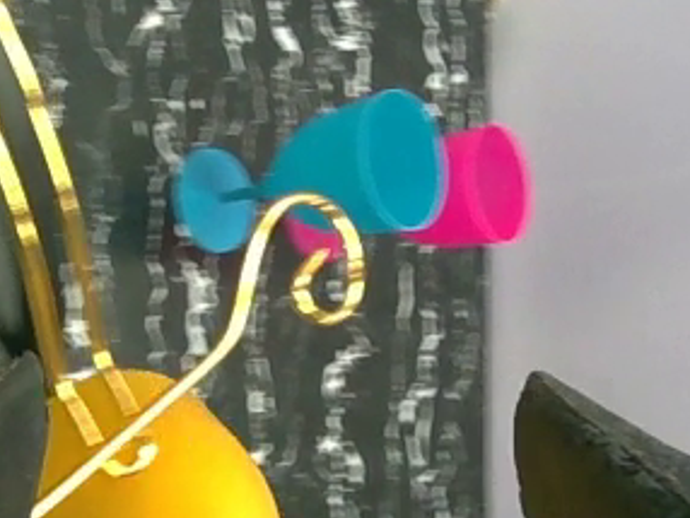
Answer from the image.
### I want to know how far the spot at pixel (90, 222) is from the camera.
581 mm.

### What's the depth to the spot at pixel (129, 201)?
606 mm.

### Give me the depth of the spot at pixel (278, 502).
690 mm.

### What depth does the camera see the spot at pixel (585, 350) at?
929 mm.

### depth from camera for the spot at pixel (155, 492)
270 mm.

